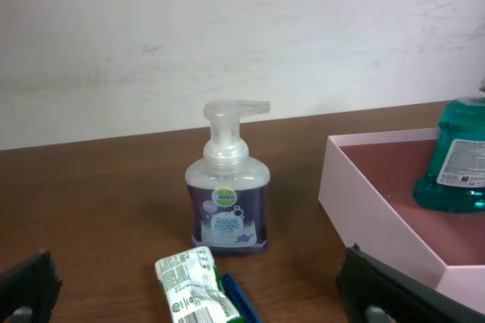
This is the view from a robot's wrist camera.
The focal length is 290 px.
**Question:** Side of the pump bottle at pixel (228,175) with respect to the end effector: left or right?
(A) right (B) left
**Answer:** (A)

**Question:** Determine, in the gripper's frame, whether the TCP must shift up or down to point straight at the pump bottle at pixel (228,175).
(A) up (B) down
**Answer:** (B)

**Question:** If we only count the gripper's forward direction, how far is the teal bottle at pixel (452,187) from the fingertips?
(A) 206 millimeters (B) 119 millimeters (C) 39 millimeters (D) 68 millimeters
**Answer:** (A)

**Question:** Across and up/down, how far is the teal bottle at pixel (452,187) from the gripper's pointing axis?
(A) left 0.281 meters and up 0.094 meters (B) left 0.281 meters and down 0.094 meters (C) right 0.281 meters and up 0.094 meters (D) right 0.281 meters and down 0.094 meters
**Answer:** (D)

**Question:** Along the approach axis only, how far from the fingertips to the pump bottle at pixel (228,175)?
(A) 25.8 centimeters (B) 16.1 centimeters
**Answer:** (B)

